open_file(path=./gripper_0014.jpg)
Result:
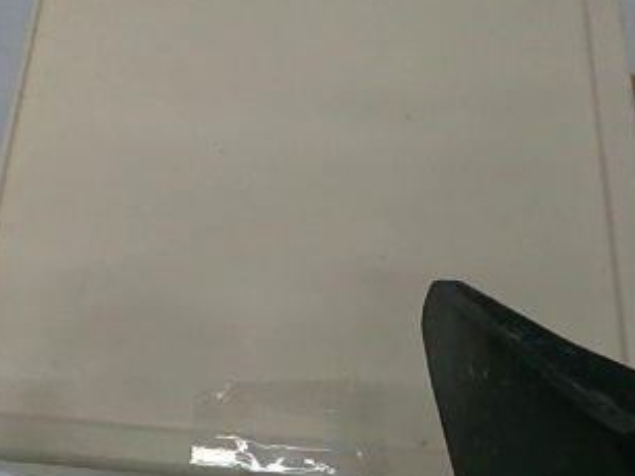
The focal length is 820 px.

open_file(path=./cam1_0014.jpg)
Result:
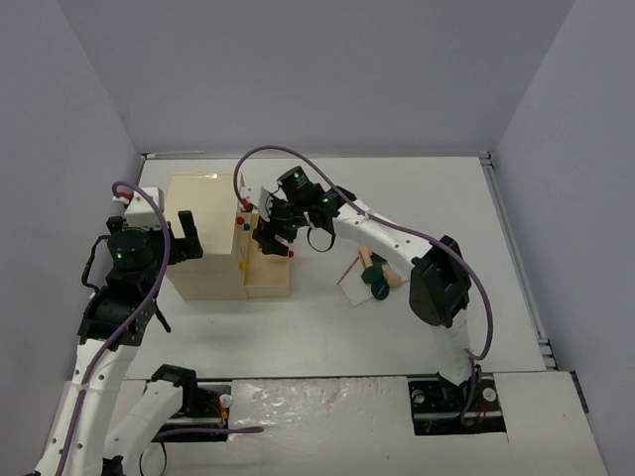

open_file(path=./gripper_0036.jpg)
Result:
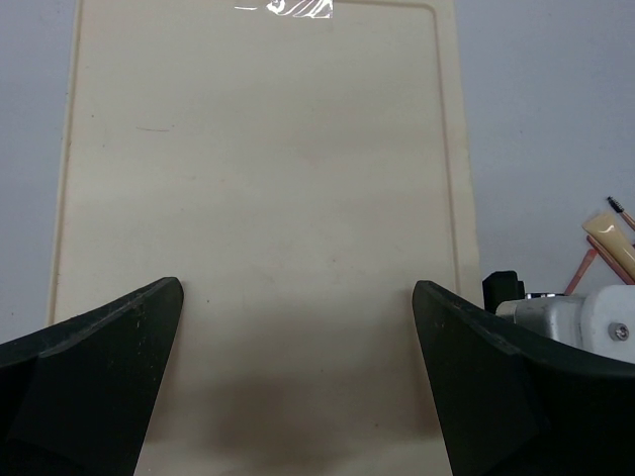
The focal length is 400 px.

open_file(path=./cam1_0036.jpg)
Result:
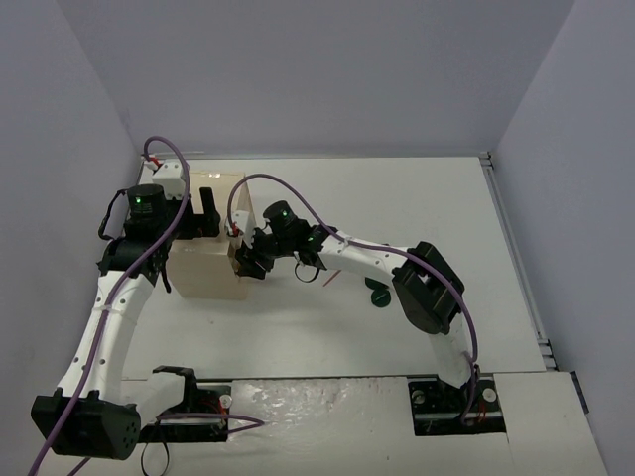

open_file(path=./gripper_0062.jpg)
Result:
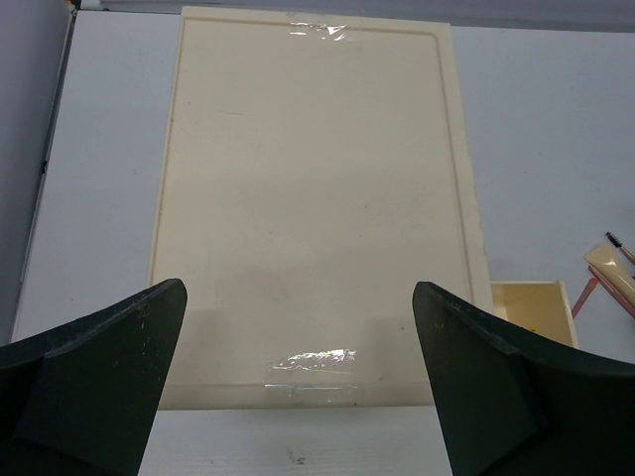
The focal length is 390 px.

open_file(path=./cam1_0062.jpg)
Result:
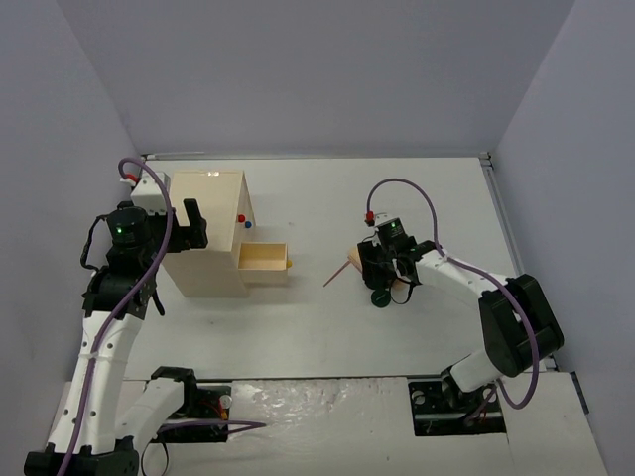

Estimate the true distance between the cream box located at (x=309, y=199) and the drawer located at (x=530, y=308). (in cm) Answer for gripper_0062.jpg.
Between the cream box located at (x=309, y=199) and the drawer located at (x=530, y=308), the distance is 23.1 cm.
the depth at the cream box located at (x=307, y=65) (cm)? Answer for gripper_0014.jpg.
As far as I can tell, the cream box located at (x=307, y=65) is 22.4 cm from the camera.
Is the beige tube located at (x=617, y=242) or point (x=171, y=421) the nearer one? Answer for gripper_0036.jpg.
Measured from the camera, the closer of the beige tube located at (x=617, y=242) and point (x=171, y=421) is point (x=171, y=421).
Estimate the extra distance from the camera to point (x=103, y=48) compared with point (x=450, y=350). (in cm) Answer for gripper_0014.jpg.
Measured from the camera, point (x=103, y=48) sits behind point (x=450, y=350) by 7.4 cm.
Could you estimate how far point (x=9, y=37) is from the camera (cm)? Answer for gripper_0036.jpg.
Point (x=9, y=37) is at a depth of 40.4 cm.
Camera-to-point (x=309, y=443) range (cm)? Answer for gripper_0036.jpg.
Seen from the camera, point (x=309, y=443) lies at a depth of 14.3 cm.
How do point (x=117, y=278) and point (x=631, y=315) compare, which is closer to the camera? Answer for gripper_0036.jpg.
Looking at point (x=117, y=278) and point (x=631, y=315), what sits nearer the lens is point (x=631, y=315).
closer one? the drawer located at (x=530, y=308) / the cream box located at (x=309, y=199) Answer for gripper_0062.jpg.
Of the drawer located at (x=530, y=308) and the cream box located at (x=309, y=199), the lower depth value goes to the cream box.
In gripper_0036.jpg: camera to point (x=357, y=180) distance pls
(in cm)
Along the camera's viewing axis, point (x=357, y=180) is 16.6 cm out.
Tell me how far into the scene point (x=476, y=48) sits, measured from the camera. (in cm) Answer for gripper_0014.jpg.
Looking through the camera, point (x=476, y=48) is about 23.2 cm away.
